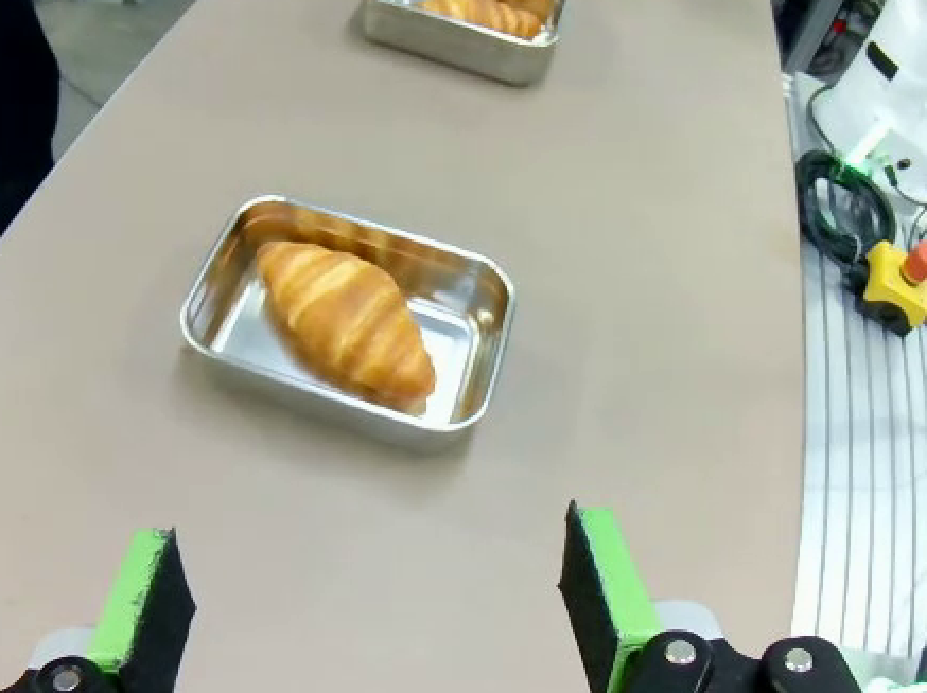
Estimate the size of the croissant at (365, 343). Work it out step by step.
True size ≈ 12.9 cm
Opposite edges: (295, 241), (408, 406)
Apparent size = sqrt((408 - 295)^2 + (406 - 241)^2) = 200 px
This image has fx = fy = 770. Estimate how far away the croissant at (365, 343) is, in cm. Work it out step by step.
Distance from the camera = focal length * true size / apparent size = 770 * 12.9 / 200 = 49.7 cm
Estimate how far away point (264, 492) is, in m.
0.439
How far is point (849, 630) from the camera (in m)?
0.546
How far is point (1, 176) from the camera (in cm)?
110.1
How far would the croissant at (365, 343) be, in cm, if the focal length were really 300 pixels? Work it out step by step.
Distance from the camera = focal length * true size / apparent size = 300 * 12.9 / 200 = 19.4 cm
